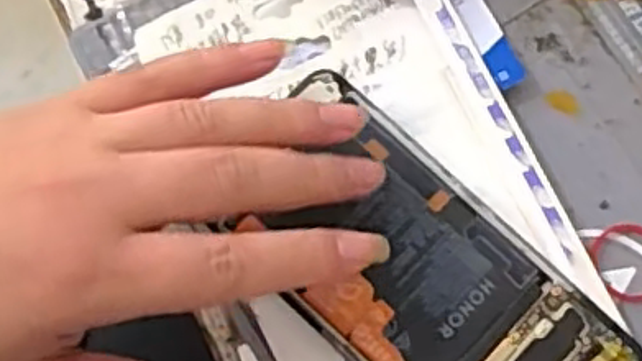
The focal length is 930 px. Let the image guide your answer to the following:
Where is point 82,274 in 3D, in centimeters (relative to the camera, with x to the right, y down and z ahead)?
(-6.5, 2.6, 26.5)

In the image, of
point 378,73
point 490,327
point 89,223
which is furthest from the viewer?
point 378,73

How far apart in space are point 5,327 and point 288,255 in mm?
80

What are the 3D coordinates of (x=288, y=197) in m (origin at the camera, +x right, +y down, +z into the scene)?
(-0.010, 0.006, 0.298)

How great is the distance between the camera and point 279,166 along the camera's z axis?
0.975ft

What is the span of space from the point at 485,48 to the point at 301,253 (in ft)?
0.418

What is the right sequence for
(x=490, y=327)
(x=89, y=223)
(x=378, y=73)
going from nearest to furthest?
(x=89, y=223) → (x=490, y=327) → (x=378, y=73)

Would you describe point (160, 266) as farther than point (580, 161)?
No

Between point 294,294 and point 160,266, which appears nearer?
point 160,266

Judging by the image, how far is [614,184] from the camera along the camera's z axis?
35.1cm

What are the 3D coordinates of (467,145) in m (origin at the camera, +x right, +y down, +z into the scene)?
(0.055, -0.013, 0.347)

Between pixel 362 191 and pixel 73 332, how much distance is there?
10.0cm

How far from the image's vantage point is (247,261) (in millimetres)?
277

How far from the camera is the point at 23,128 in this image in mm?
289

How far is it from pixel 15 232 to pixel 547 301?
0.582 ft

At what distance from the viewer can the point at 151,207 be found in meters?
0.278

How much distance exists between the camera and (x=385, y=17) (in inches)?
14.39

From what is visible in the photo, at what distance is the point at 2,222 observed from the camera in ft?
0.878

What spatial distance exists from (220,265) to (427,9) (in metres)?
0.144

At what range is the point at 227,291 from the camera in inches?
10.87

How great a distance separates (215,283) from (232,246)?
0.012m

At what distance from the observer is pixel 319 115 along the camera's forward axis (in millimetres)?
310
